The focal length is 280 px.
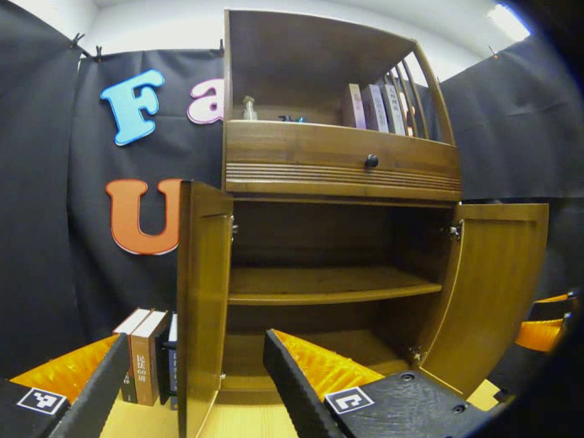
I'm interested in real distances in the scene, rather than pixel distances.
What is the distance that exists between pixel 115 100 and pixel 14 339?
1013mm

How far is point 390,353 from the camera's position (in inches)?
28.24

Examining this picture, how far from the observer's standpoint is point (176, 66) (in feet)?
2.753

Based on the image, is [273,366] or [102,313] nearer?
[273,366]

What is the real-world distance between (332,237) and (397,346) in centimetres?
46.4

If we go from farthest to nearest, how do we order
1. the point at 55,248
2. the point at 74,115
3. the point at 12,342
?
the point at 74,115 > the point at 55,248 > the point at 12,342

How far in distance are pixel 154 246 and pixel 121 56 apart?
36.06 inches

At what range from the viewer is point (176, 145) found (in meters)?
0.844

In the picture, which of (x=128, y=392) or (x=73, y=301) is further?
(x=73, y=301)

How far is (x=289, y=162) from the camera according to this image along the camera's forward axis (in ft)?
1.561

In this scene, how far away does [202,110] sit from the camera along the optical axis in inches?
33.86

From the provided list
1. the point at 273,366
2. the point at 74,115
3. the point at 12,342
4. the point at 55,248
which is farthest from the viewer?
the point at 74,115

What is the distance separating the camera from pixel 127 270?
0.805 metres

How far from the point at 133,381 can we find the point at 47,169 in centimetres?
74.0

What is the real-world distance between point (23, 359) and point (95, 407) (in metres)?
0.833

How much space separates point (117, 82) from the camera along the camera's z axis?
2.497 feet

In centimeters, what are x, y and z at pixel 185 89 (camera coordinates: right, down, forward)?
(-35.9, -56.0, 84.6)

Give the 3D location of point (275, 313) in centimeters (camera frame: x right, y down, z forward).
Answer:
(-3.7, 34.7, 83.6)

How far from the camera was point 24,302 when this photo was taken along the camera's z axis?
1.448ft

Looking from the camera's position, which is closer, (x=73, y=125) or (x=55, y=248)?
(x=55, y=248)

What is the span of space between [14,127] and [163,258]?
0.705m

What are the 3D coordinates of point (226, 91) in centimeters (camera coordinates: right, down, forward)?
(-11.1, -28.7, 47.0)

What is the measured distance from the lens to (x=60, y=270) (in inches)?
23.89
